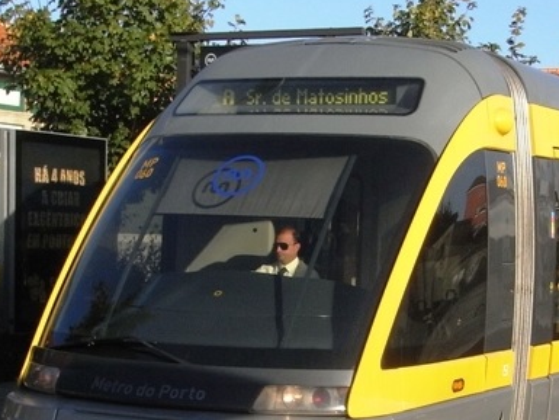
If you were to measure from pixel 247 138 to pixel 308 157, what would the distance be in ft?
1.44

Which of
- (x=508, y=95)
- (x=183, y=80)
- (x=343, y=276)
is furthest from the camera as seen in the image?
(x=183, y=80)

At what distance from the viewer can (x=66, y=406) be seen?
7.18 meters

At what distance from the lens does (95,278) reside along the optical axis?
7691 millimetres

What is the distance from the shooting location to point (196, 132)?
26.7 ft

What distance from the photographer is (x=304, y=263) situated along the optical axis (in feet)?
24.1

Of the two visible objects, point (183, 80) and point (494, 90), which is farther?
point (183, 80)

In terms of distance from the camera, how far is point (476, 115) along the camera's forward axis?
8.06 meters

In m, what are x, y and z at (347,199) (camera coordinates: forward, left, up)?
(7.50, -0.38, 0.06)

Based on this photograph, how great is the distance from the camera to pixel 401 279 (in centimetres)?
723

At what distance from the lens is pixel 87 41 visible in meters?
14.6

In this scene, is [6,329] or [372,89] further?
[6,329]

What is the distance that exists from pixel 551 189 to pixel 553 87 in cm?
83

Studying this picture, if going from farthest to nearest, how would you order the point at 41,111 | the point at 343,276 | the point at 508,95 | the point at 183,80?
the point at 41,111 > the point at 183,80 > the point at 508,95 > the point at 343,276

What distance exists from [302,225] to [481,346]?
1.40m

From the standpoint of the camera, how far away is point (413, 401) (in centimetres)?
728

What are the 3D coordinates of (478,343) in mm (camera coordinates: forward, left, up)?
(7977, -1167, -784)

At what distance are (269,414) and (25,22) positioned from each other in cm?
903

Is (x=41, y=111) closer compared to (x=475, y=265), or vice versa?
(x=475, y=265)

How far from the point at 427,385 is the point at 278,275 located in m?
1.02

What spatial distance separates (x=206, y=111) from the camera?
8.29 m

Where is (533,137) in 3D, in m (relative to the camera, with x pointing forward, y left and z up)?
(8.91, -1.67, 0.48)

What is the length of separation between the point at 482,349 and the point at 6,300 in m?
5.25
